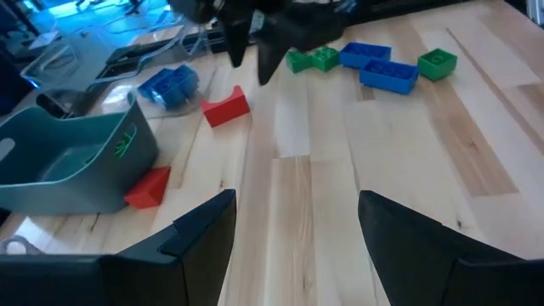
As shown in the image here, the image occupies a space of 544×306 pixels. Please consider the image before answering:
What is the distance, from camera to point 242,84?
0.450m

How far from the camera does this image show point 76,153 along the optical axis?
16.58 inches

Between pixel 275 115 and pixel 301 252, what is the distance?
0.197 metres

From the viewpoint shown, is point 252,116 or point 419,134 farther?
point 252,116

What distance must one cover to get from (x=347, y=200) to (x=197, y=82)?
1.024ft

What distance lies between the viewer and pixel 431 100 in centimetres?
32.6

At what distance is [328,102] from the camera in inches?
14.52

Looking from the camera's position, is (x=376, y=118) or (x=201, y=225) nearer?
(x=201, y=225)

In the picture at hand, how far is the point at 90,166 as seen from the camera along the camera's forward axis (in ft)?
0.877

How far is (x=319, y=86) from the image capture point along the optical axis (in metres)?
0.397

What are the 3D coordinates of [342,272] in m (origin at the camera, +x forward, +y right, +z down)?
(0.219, 0.054, 0.093)

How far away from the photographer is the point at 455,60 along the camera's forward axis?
1.096 ft

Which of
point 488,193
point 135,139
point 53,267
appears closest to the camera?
point 53,267

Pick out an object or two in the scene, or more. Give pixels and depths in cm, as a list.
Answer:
- red arch block (226, 107): 37.9 cm

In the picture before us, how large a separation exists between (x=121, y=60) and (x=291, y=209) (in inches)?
20.92

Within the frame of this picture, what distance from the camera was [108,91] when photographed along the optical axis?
55.0 centimetres

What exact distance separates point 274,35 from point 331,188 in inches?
5.97

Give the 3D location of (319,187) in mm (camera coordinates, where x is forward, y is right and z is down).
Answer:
(280, 45, 32)
